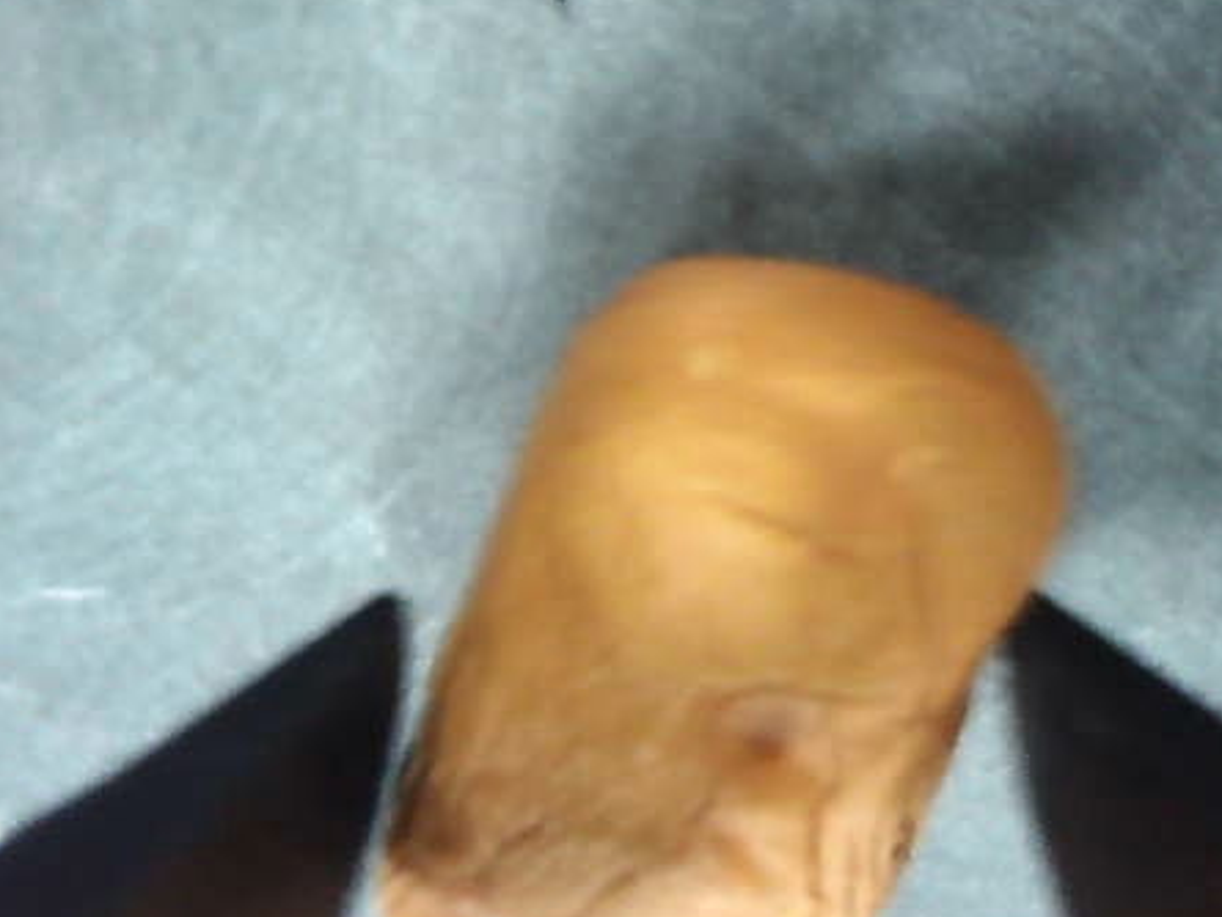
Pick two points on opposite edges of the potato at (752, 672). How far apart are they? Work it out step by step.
Actual span ≈ 4.3 cm
Opposite edges: (481, 564), (951, 752)
Span in pixels = √((951 − 481)² + (752 − 564)²) = 506 px
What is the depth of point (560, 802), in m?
0.102
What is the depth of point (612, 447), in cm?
9.9
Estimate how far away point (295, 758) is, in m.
0.095
